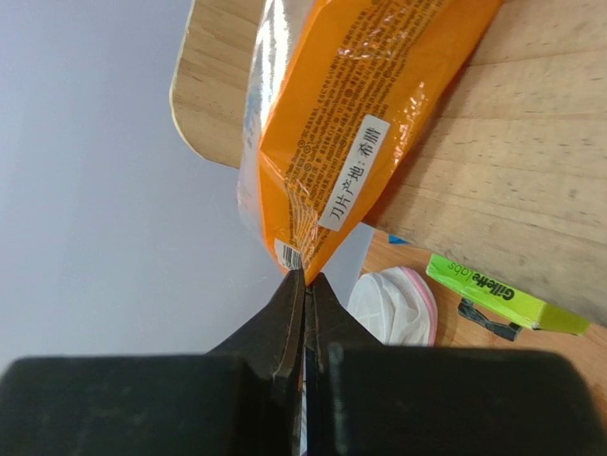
Q: Need depth of pixel (430, 178) from the camera. Measure in centimeters. Tell me briefly.
A: 11.1 cm, roughly.
Q: Is pixel (116, 316) nearer to the camera than pixel (270, 147), or the other way round? Answer in a sentence.
A: The closer one is pixel (270, 147).
Q: Tell me the distance from the viewpoint to pixel (93, 218). Measure in centimeters. Answer in a sentence.
A: Pixel (93, 218) sits about 64.9 cm away.
